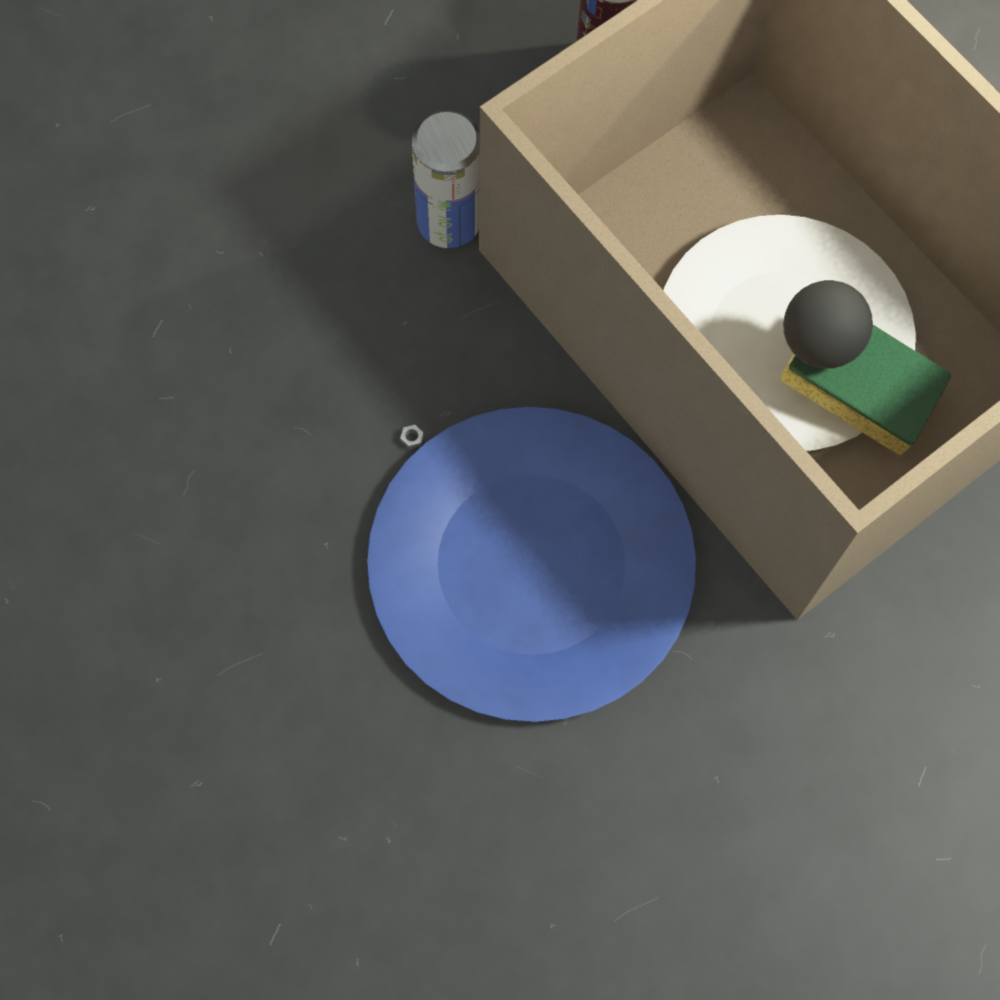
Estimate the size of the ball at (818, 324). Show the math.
Actual size: about 6.5 cm
Edges: (783, 324), (872, 324)
Apparent size = 872 - 783 = 89 px
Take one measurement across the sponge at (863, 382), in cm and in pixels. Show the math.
Actual size: about 7.8 cm
Edges: (841, 418), (892, 337)
Apparent size = sqrt((892 - 841)^2 + (418 - 337)^2) = 96 px
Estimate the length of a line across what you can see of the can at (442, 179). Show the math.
Actual size: about 5.0 cm
Edges: (414, 179), (479, 179)
Apparent size = 479 - 414 = 65 px
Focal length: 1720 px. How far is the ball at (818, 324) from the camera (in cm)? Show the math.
Depth = focal length * actual size / apparent size = 1720 * 6.5 / 89 = 125.6 cm
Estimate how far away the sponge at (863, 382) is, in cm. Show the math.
Depth = focal length * actual size / apparent size = 1720 * 7.8 / 96 = 139.8 cm
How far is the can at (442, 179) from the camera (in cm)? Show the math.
Depth = focal length * actual size / apparent size = 1720 * 5.0 / 65 = 132.3 cm
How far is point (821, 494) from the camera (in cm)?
112.7
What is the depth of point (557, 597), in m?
1.32
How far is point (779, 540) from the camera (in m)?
1.25
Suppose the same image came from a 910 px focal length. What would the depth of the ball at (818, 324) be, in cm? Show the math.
Depth = focal length * actual size / apparent size = 910 * 6.5 / 89 = 66.5 cm
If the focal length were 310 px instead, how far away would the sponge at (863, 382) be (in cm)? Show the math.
Depth = focal length * actual size / apparent size = 310 * 7.8 / 96 = 25.2 cm
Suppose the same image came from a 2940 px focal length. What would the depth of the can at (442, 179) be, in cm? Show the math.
Depth = focal length * actual size / apparent size = 2940 * 5.0 / 65 = 226.2 cm
